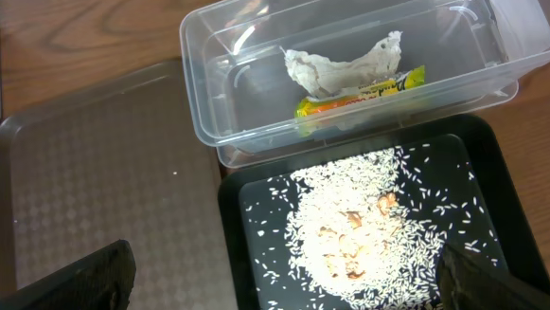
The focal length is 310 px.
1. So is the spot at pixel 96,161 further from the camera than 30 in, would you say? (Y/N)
N
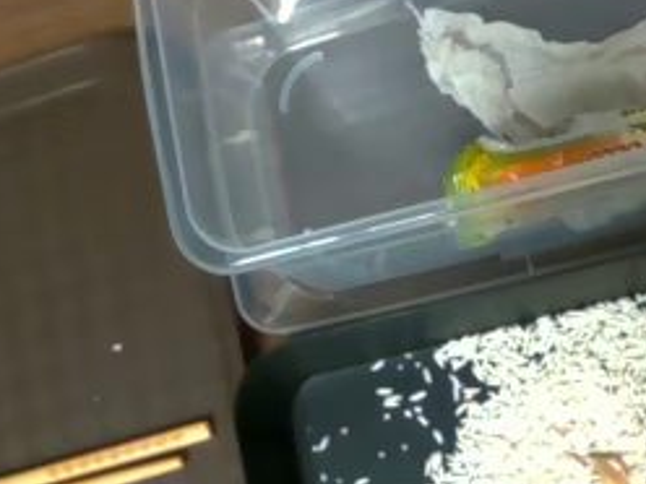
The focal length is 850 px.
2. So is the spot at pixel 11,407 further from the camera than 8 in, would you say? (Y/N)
Y
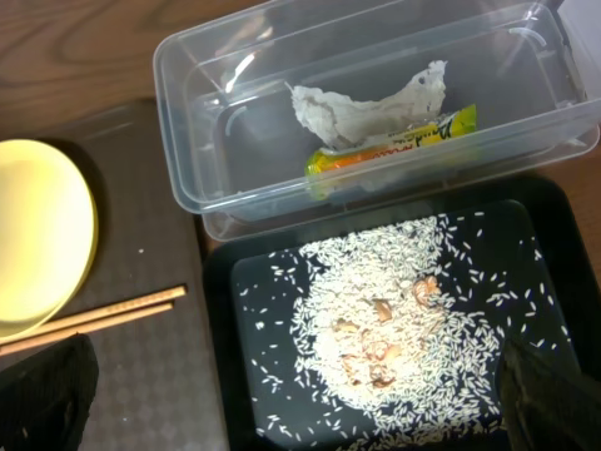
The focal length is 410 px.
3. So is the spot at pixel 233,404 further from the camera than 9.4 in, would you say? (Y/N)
Y
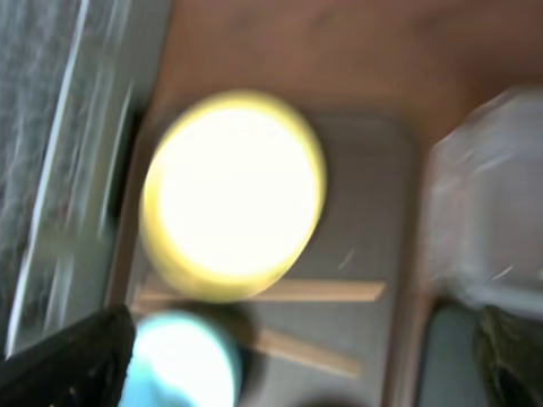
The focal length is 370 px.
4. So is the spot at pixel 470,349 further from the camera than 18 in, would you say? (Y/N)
N
